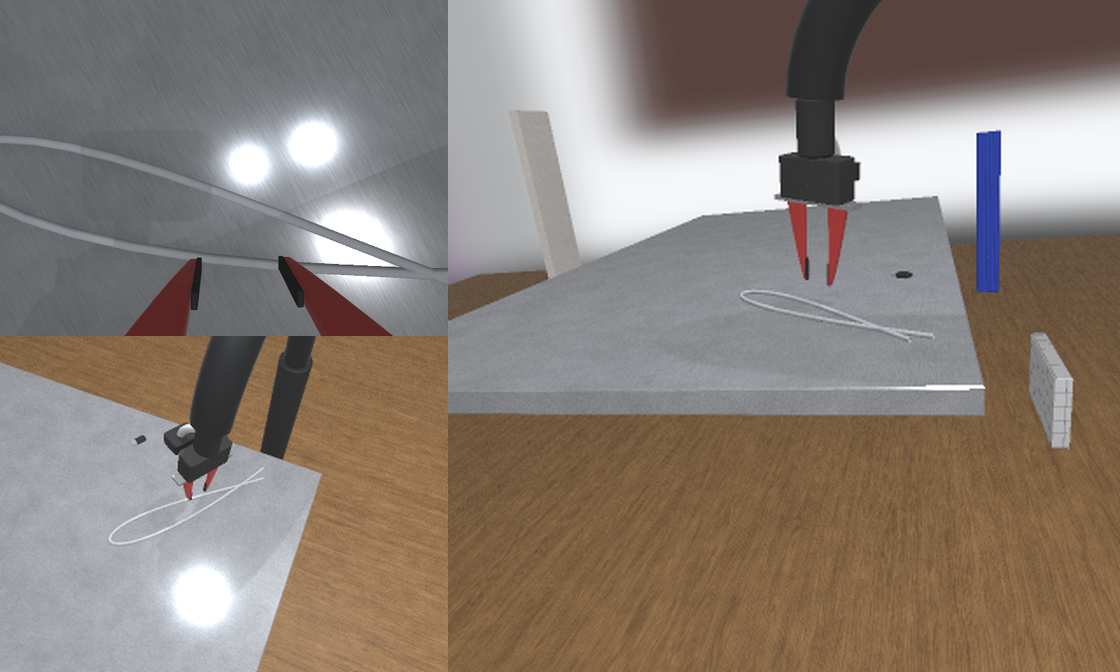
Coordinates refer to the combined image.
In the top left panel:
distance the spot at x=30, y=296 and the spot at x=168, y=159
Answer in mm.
roughly 131 millimetres
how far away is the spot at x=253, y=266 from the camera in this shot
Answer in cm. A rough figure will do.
roughly 16 centimetres
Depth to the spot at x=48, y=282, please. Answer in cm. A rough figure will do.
roughly 18 centimetres
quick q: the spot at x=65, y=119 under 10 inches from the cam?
yes
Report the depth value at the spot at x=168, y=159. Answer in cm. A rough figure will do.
roughly 17 centimetres
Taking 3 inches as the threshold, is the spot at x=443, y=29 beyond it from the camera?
yes
